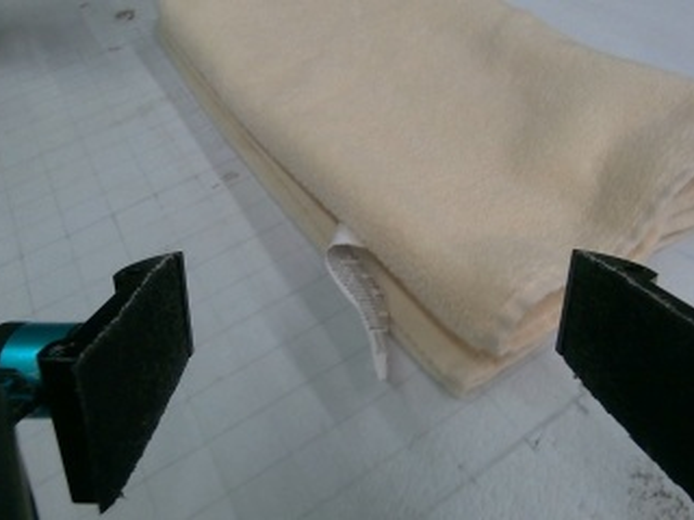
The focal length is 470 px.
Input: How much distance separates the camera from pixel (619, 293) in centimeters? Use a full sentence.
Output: In camera coordinates, pixel (619, 293) has a depth of 8.7 cm.
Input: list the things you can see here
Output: folded cream towel, white tag, two black gripper fingers, gridded white surface
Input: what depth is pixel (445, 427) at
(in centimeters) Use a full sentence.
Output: Measured from the camera, pixel (445, 427) is 16.5 cm away.
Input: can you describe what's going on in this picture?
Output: a folded, cream-coloured cloth that looks like a towel lies on a pale surface marked with grid lines, with a white tag sticking out of its side. two black gripper fingers come in from the left and right edges, and there's a bit of shiny teal on the left one. the surface has a few dark smudges on it.
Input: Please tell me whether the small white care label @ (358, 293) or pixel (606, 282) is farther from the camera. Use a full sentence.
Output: Of the pair the small white care label @ (358, 293) and pixel (606, 282), the one farther out is the small white care label @ (358, 293).
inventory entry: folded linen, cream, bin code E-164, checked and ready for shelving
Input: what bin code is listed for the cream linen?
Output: bin code E-164
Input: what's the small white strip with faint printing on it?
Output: it looks like a care label sewn into the edge of some folded fabric.
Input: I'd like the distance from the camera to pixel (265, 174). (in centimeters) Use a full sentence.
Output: The distance from the camera to pixel (265, 174) is 24.3 cm.
